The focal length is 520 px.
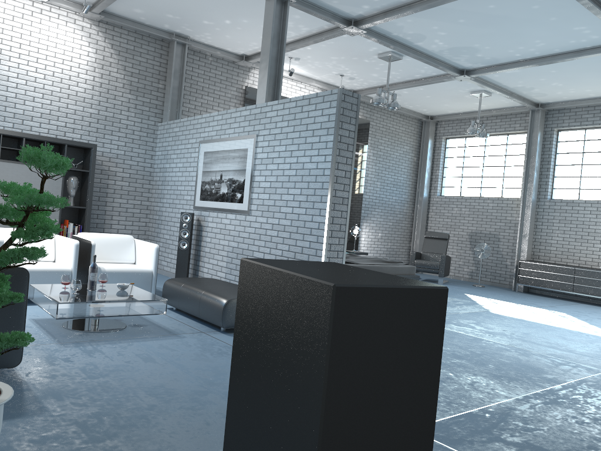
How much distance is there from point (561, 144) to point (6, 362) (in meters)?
11.1

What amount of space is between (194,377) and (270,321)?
300 centimetres

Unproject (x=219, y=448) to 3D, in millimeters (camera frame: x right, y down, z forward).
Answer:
(-378, 1045, 2441)

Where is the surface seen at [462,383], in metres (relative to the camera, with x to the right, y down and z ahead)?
(1.20, 1.17, 3.86)

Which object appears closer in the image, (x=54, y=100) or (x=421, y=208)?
(x=54, y=100)

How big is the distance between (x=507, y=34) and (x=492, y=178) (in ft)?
17.3

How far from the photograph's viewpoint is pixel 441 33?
7616 millimetres

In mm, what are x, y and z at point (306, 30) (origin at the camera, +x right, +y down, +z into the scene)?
(95, -3001, 8027)

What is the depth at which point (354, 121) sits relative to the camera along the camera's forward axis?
5587 millimetres

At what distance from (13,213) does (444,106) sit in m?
11.0

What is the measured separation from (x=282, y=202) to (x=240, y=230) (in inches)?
36.0

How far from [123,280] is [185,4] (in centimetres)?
414

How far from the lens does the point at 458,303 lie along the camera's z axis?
830cm

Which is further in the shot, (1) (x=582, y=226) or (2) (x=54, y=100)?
(1) (x=582, y=226)

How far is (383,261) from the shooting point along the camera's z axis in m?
9.58

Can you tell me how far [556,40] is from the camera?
7495mm

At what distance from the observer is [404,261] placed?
13303 mm

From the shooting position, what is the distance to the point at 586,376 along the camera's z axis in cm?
444

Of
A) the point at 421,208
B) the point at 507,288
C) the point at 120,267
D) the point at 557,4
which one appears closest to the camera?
the point at 120,267

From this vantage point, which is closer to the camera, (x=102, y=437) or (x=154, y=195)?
(x=102, y=437)

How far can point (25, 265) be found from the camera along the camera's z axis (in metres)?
5.19

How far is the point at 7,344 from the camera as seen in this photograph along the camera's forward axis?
210cm

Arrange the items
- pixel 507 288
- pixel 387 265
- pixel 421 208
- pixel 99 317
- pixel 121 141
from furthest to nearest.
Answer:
pixel 421 208, pixel 507 288, pixel 387 265, pixel 121 141, pixel 99 317
